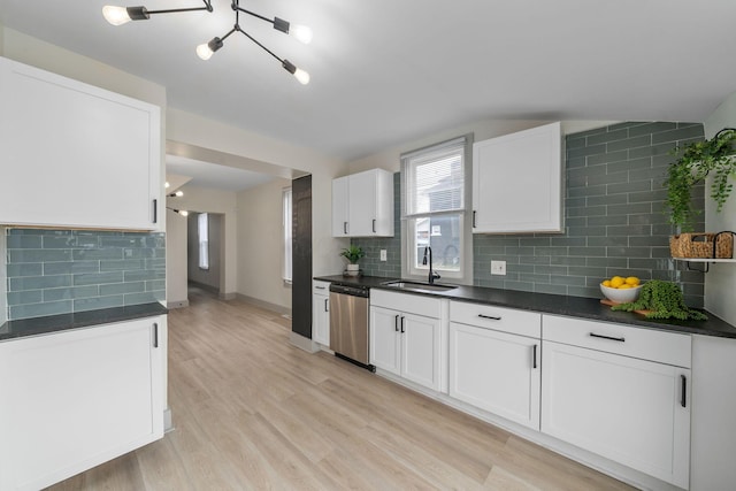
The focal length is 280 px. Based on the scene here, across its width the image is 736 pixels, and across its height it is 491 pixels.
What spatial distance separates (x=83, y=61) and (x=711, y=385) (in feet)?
12.9

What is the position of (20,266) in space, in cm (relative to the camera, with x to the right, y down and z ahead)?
(-198, 12, 158)

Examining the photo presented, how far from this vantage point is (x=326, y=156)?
3682mm

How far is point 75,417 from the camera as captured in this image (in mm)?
1453

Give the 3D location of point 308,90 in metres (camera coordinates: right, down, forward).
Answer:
(-0.45, -1.19, 2.12)

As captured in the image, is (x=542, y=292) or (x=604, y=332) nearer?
(x=604, y=332)

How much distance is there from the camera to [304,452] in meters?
1.81

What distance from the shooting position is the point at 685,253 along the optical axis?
1.49 metres

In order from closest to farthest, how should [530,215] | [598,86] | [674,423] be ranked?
[674,423], [598,86], [530,215]

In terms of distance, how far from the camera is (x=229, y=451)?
5.95 ft

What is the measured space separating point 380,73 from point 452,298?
5.69ft

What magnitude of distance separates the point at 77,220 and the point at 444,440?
2.64 meters

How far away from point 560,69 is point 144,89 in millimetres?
2780

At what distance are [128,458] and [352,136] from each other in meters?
3.16

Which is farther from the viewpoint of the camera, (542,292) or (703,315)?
(542,292)

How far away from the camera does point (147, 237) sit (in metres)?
2.02

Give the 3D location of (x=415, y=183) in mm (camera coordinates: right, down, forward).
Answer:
(550, -716, 3195)

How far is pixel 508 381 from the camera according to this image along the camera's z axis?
6.33ft

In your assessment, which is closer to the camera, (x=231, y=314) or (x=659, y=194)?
(x=659, y=194)

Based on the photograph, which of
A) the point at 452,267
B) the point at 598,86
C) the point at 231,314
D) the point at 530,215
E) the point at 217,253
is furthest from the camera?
the point at 217,253

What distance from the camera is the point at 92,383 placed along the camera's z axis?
1504 mm

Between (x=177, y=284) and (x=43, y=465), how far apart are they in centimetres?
531

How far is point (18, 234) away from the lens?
1589mm
